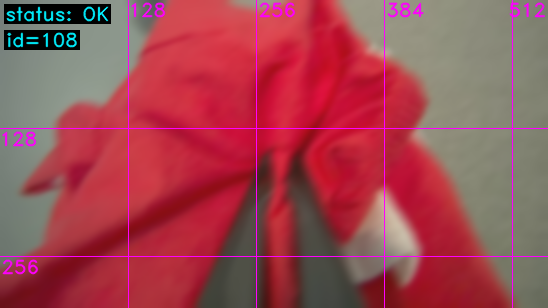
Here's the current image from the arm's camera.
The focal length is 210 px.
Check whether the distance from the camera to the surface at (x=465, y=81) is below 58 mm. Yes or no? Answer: no
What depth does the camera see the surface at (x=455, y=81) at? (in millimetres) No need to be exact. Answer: 135 mm
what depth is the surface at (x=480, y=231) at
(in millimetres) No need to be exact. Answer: 98 mm
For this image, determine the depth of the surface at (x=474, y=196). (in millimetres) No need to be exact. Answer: 104 mm
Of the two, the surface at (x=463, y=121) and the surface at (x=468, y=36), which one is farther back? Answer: the surface at (x=468, y=36)
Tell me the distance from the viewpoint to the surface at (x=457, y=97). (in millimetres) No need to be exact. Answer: 130 mm
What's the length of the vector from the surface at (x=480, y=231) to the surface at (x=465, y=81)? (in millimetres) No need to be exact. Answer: 95 mm
